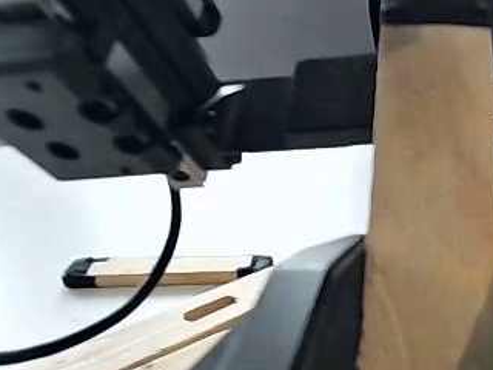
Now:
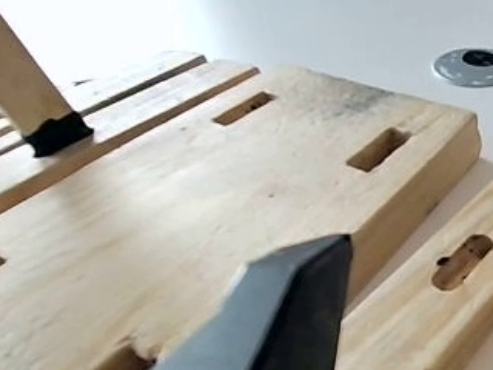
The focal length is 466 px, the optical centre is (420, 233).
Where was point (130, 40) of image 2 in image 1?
[295, 212]
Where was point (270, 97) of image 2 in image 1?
hidden
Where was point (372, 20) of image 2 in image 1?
out of view
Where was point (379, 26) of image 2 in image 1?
out of view
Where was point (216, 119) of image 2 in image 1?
hidden
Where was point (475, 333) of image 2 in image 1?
out of view
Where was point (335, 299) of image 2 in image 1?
on the gripper
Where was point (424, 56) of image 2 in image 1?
out of view
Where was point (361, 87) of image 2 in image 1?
hidden
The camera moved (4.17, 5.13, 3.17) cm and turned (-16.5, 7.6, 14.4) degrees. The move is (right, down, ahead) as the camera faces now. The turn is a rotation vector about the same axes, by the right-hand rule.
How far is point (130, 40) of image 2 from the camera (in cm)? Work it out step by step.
Match in image 1: (295, 212)
Lens distortion: small
Corrected for the turn = (295, 212) rotated by (16.5, -7.6, -14.4) degrees = (199, 113)
Disparity in y = 113 − 40 = 73 px
Pixels from centre = 113 − 233 = -120 px
Depth = (focal length × move down − pixels from centre × move ahead) ÷ disparity = (466 × 5.13 − (-120) × 3.17) ÷ 73 = (2390.58 − (-380.4)) ÷ 73 = 2770.98 ÷ 73 = 38.0 cm
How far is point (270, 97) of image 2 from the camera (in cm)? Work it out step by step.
Match in image 1: hidden, so can't triangulate
Depth by eye ≈ 25.2 cm
